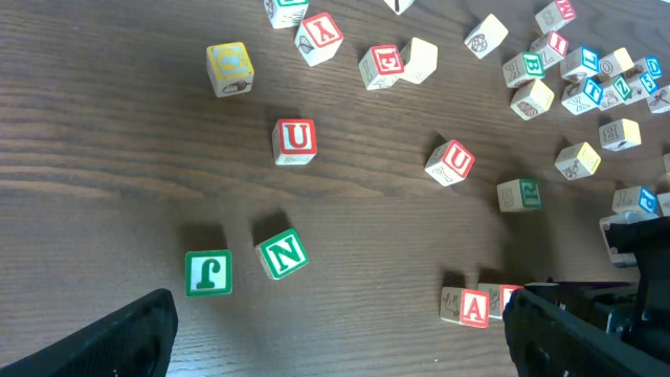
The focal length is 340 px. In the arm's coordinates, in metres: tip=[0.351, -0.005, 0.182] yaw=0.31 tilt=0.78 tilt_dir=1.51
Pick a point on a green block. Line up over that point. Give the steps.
Green block: at (283, 252)
Going straight down, the gripper lands at: (252, 290)
Gap right in the image ≈ 0.016 m
Gap up in the image ≈ 0.027 m
Image right, in the arm's axes = (cos(yaw), sin(yaw)) = (cos(0.31), sin(0.31)) = (0.952, 0.305)
Image up, in the arm's axes = (-sin(yaw), cos(yaw)) = (-0.305, 0.952)
Move = gap right × image right + gap up × image up = 0.016 × (0.952, 0.305) + 0.027 × (-0.305, 0.952) = (0.007, 0.031) m
New position = tip + move = (0.351, -0.005) + (0.007, 0.031) = (0.358, 0.026) m
Distance to move = √(0.007² + 0.031²) = 0.032 m
Already lined up (within 0.02 m)? 0.032 ≥ 0.02, so no
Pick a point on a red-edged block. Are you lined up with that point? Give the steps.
Red-edged block: at (475, 298)
Going straight down, the gripper lands at: (252, 290)
Gap right in the image ≈ 0.190 m
Gap up in the image ≈ -0.006 m
Image right, in the arm's axes = (cos(yaw), sin(yaw)) = (cos(0.31), sin(0.31)) = (0.952, 0.305)
Image up, in the arm's axes = (-sin(yaw), cos(yaw)) = (-0.305, 0.952)
Move = gap right × image right + gap up × image up = 0.190 × (0.952, 0.305) + (-0.006) × (-0.305, 0.952) = (0.183, 0.052) m
New position = tip + move = (0.351, -0.005) + (0.183, 0.052) = (0.534, 0.047) m
Distance to move = √(0.183² + 0.052²) = 0.190 m
Lined up (within 0.02 m)? 0.190 ≥ 0.02, so no
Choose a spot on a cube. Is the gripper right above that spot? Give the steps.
Cube: at (228, 62)
Going straight down, the gripper lands at: (252, 290)
Gap right in the image ≈ -0.037 m
Gap up in the image ≈ 0.174 m
Image right, in the arm's axes = (cos(yaw), sin(yaw)) = (cos(0.31), sin(0.31)) = (0.952, 0.305)
Image up, in the arm's axes = (-sin(yaw), cos(yaw)) = (-0.305, 0.952)
Move = gap right × image right + gap up × image up = -0.037 × (0.952, 0.305) + 0.174 × (-0.305, 0.952) = (-0.088, 0.154) m
New position = tip + move = (0.351, -0.005) + (-0.088, 0.154) = (0.263, 0.149) m
Distance to move = √((-0.088)² + 0.154²) = 0.177 m
Lined up (within 0.02 m)? 0.177 ≥ 0.02, so no
